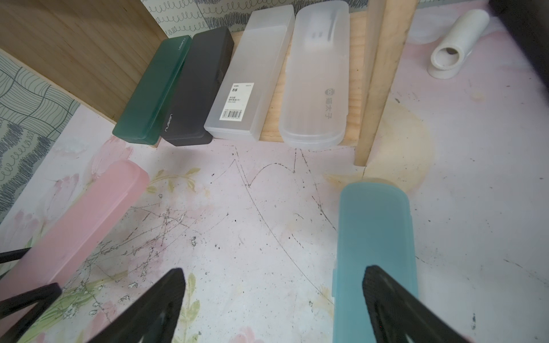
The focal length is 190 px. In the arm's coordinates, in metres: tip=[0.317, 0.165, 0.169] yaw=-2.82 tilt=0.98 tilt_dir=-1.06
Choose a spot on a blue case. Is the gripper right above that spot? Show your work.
Blue case: pixel (374, 231)
Where the gripper would land: (307, 277)
Gap right in the picture ≈ 0.078 m
Gap up in the picture ≈ 0.041 m
Picture right, in the arm's axes = (cos(yaw), sin(yaw)) = (cos(-2.82), sin(-2.82)) = (-0.949, -0.316)
Picture up, in the arm's axes = (-sin(yaw), cos(yaw)) = (0.316, -0.949)
Move = gap right · picture right + gap up · picture up = 0.078 · (-0.949, -0.316) + 0.041 · (0.316, -0.949) = (-0.061, -0.064) m
New position = tip + move = (0.317, 0.165) + (-0.061, -0.064) = (0.256, 0.101) m
Length of the move = √((-0.061)² + (-0.064)²) = 0.088 m
Lined up (within 0.02 m)? 0.088 ≥ 0.02, so no
